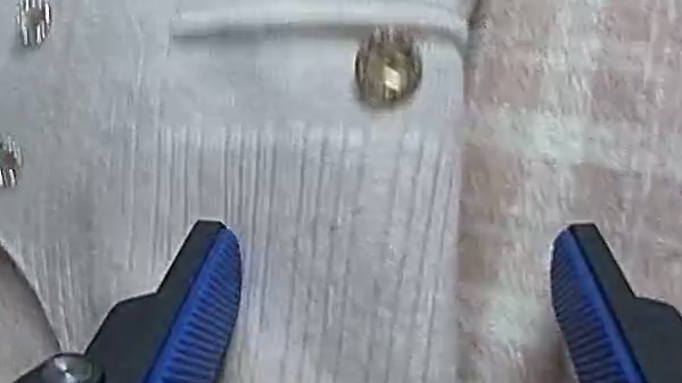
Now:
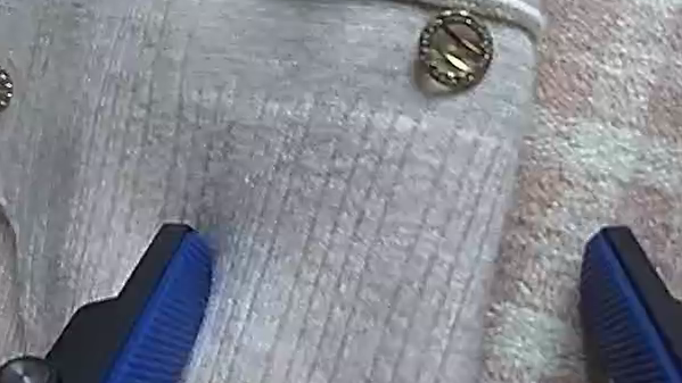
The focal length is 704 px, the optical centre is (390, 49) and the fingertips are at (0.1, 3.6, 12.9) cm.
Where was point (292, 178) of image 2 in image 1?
[271, 199]
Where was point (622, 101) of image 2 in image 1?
[567, 90]
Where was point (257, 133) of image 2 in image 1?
[234, 163]
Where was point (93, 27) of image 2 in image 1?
[86, 92]
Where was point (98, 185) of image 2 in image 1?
[107, 230]
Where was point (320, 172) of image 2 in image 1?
[293, 189]
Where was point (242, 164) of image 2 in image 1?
[226, 192]
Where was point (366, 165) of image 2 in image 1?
[330, 178]
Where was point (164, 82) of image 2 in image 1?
[148, 130]
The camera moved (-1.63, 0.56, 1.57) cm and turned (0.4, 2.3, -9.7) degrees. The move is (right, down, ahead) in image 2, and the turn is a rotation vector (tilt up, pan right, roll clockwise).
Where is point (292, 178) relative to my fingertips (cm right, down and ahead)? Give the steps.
Match in image 1: (271, 199)
Lens distortion: small
With the camera's turn undone = (271, 199) rotated by (-0.4, -2.3, 9.7) degrees = (217, 181)
Parallax in x = 217 - 292 = -75 px
Pixels from centre = 217 - 390 = -173 px
Depth = (focal length * move right - pixels from centre * move ahead) / parallax = (704 * (-1.63) - (-173) * 1.57) / (-75) = (-1147.52 - (-271.61)) / (-75) = -875.91 / (-75) = 11.7 cm
Right of the camera = (x - centre x) * depth / focal length = (292 - 390) * 11.7 / 704 = -1.6 cm
Down from the camera = (y - centre y) * depth / focal length = (178 - 49) * 11.7 / 704 = 2.1 cm
From the fingertips = (right, down, depth) - fingertips = (-1.6, 2.1, 11.7) - (0.1, 3.6, 12.9) = (-1.7, -1.5, -1.2) cm
Would the fingertips close on that exact spot? maybe
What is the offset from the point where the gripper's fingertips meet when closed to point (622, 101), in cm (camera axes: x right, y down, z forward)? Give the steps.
Match in image 1: (567, 90)
Lens distortion: small
With the camera's turn undone = (567, 90) rotated by (-0.4, -2.3, 9.7) degrees = (528, 121)
Parallax in x = 528 - 622 = -94 px
Pixels from centre = 528 - 390 = 138 px
Depth = (focal length * move right - pixels from centre * move ahead) / parallax = (704 * (-1.63) - 138 * 1.57) / (-94) = (-1147.52 - 216.66) / (-94) = -1364.18 / (-94) = 14.5 cm
Right of the camera ~ 5.0 cm
Down from the camera ~ 1.1 cm
From the fingertips = (right, down, depth) - fingertips = (5.0, 1.1, 14.5) - (0.1, 3.6, 12.9) = (4.9, -2.5, 1.6) cm
Would the fingertips close on that exact spot? no
